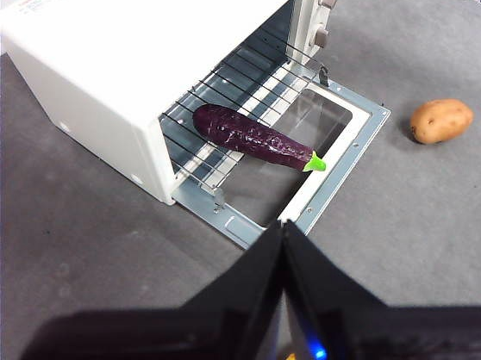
Distance from the claw tips to the oven at pixel (x=165, y=50) is estimated at 11.9 inches.
